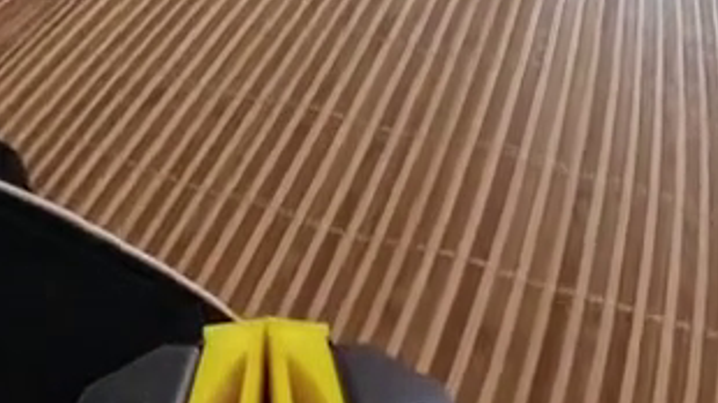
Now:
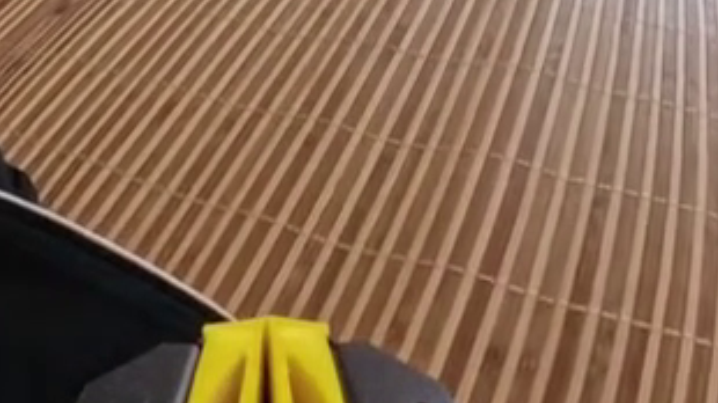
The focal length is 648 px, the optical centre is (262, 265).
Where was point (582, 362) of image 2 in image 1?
[570, 344]
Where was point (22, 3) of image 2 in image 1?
out of view
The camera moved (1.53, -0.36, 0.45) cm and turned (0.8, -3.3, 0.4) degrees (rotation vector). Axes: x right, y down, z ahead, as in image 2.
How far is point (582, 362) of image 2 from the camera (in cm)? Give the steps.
Match in image 1: (570, 344)
Lens distortion: too large to triangulate
Depth by eye ≈ 25.0 cm
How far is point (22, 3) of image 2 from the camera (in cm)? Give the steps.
Match in image 1: out of view, so can't triangulate
Depth by eye ≈ 49.4 cm
